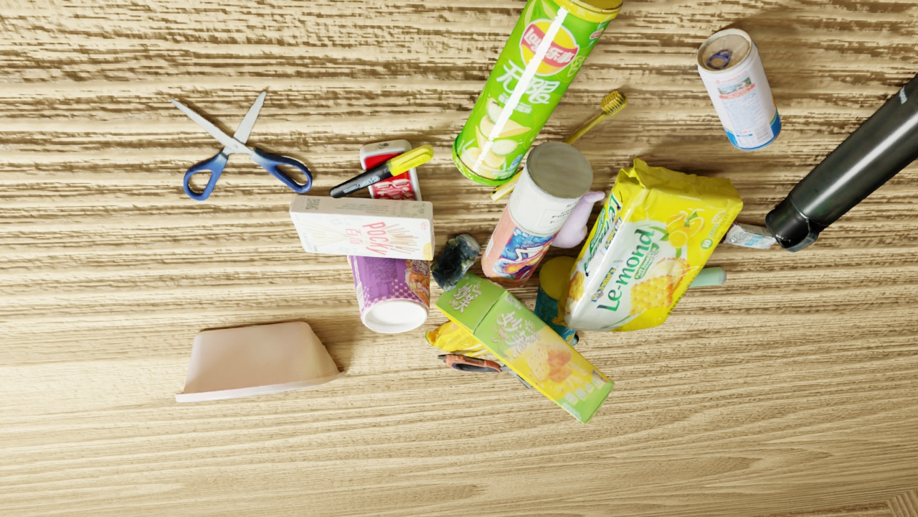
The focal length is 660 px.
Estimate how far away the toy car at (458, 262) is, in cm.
85.5
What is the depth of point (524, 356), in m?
0.83
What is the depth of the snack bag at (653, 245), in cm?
81.4
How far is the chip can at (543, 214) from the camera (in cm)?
75.4
